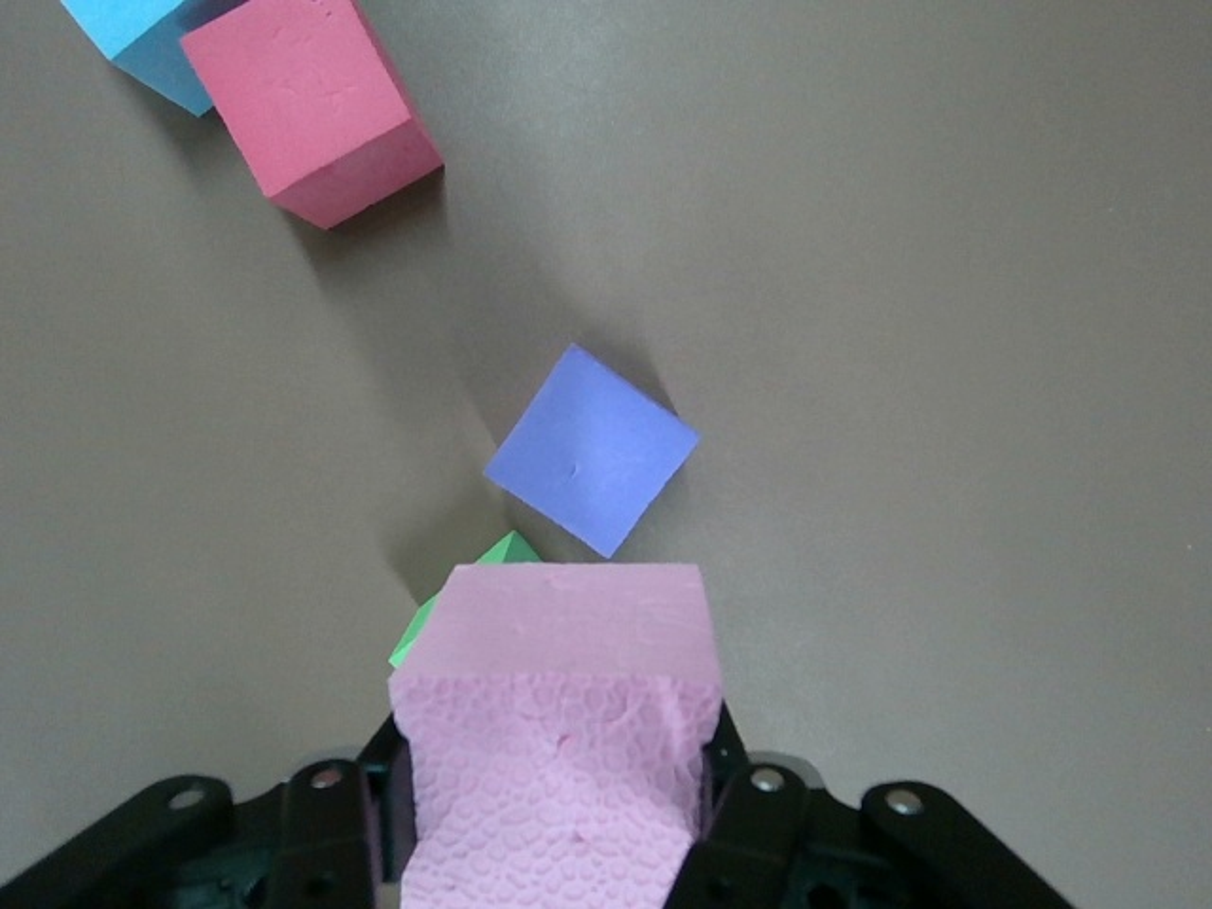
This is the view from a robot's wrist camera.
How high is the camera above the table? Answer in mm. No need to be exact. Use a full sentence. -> The lens's height over the table is 335 millimetres.
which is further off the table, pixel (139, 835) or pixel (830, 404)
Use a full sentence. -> The one that's higher is pixel (139, 835).
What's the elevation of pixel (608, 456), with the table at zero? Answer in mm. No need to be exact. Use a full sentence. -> Measured up from the table, pixel (608, 456) is at 60 millimetres.
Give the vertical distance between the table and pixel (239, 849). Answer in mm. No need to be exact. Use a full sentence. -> Relative to the table, the height of pixel (239, 849) is 251 millimetres.
